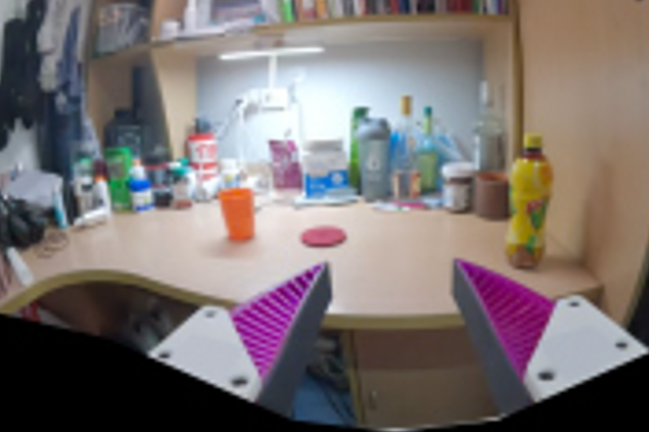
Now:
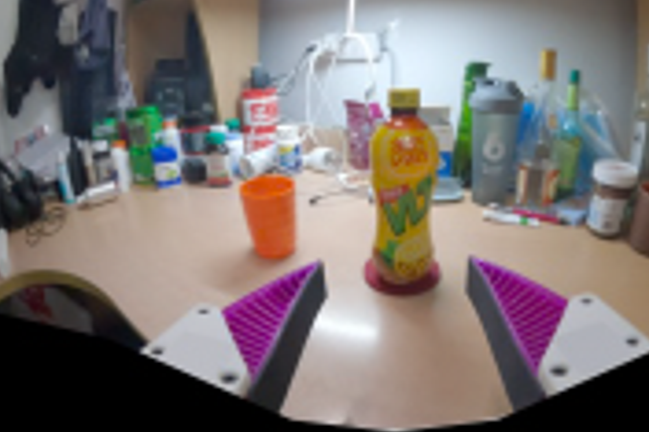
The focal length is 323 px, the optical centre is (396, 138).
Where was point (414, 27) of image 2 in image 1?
[315, 82]
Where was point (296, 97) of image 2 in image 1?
[230, 140]
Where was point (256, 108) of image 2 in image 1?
[201, 149]
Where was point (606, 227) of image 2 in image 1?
[456, 204]
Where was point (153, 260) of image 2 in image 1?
[160, 251]
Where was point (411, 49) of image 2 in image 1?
[313, 99]
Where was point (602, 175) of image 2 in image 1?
[449, 172]
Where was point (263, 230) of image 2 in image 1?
[237, 220]
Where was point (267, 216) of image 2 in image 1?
[240, 209]
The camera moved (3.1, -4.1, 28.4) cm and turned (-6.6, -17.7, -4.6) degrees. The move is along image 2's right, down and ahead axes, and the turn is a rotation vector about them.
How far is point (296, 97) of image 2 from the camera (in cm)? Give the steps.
Same point in image 1: (230, 140)
Lens distortion: too large to triangulate
Depth by eye ≈ 95.4 cm
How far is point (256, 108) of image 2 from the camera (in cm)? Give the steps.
Same point in image 1: (201, 149)
Lens distortion: too large to triangulate
Depth by eye ≈ 75.4 cm
